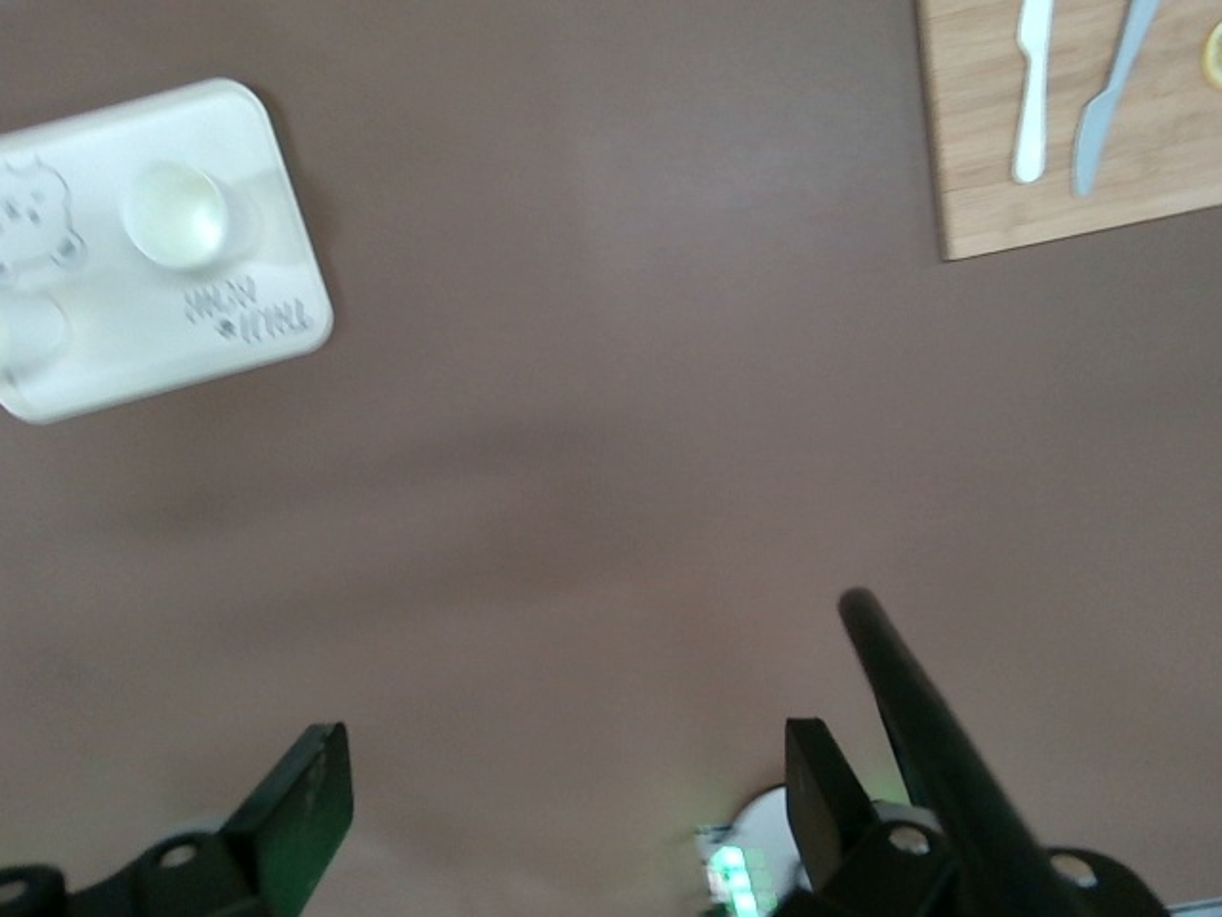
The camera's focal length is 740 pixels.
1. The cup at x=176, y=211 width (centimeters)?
9.3 centimeters
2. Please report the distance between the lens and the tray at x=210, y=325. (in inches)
It's roughly 25.1 inches from the lens.
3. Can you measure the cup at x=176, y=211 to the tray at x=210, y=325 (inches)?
~3.8 inches
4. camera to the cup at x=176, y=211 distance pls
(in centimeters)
60.9 centimeters.
